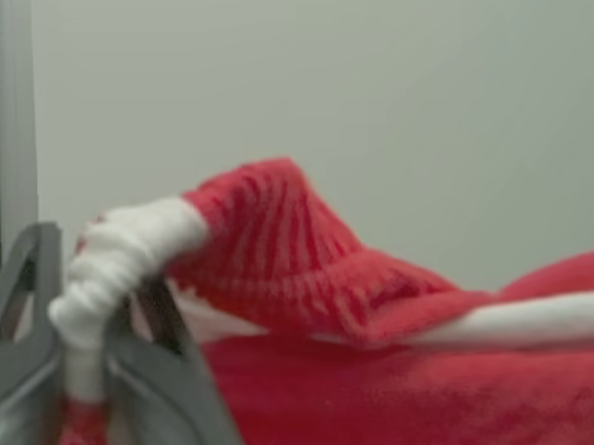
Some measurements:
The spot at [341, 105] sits 35.1 inches from the camera.
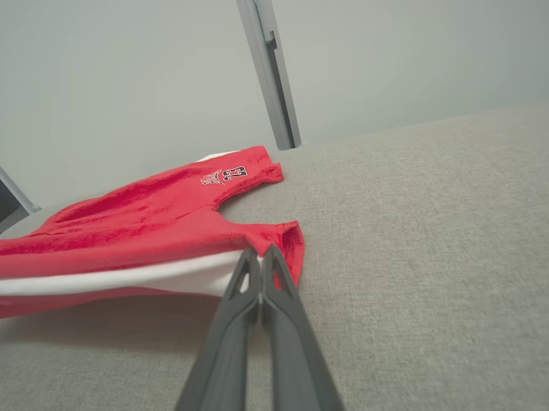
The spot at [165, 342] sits 7.3 inches from the camera.
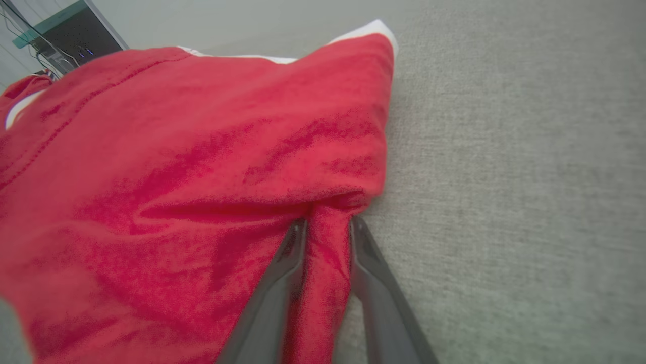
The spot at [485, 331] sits 2.5 inches from the camera.
